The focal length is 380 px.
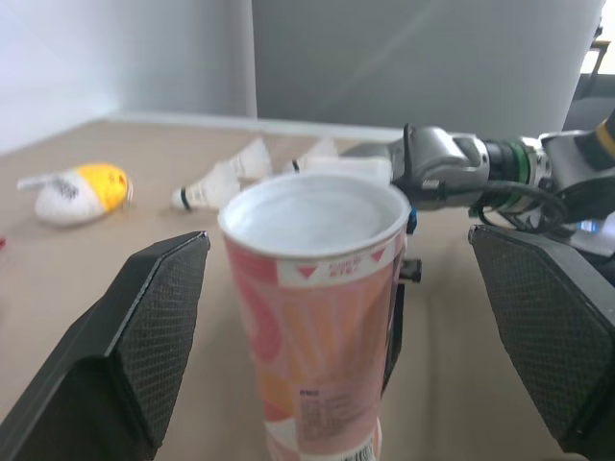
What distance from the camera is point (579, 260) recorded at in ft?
0.234

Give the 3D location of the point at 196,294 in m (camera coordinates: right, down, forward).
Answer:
(-0.027, 0.016, 0.090)

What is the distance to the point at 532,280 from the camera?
0.075m

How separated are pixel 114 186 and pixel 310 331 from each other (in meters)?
0.366

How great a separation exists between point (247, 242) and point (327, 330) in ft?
0.133

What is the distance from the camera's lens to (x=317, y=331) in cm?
12.9

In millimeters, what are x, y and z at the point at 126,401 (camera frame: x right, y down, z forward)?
(-30, 28, 60)

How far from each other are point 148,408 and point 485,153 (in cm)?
30.6

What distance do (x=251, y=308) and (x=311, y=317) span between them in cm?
2.3

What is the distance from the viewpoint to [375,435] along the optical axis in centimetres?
18.0

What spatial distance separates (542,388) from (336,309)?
6.5cm

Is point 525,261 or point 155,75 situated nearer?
point 525,261

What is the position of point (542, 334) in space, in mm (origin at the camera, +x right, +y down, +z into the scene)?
(44, 20, 71)

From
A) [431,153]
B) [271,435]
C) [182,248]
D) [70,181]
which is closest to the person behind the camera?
[182,248]

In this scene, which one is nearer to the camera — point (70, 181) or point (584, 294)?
point (584, 294)

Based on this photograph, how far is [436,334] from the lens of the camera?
275 mm

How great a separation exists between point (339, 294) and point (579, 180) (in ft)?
0.922

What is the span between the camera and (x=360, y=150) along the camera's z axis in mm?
305

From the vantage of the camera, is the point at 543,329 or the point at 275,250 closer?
the point at 543,329

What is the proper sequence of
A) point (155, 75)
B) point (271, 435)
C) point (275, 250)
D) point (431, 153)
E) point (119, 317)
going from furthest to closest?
point (155, 75) > point (431, 153) > point (271, 435) > point (275, 250) > point (119, 317)

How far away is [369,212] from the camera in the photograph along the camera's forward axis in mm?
149

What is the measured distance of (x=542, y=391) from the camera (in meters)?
0.071

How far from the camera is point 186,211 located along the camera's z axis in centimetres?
43.7
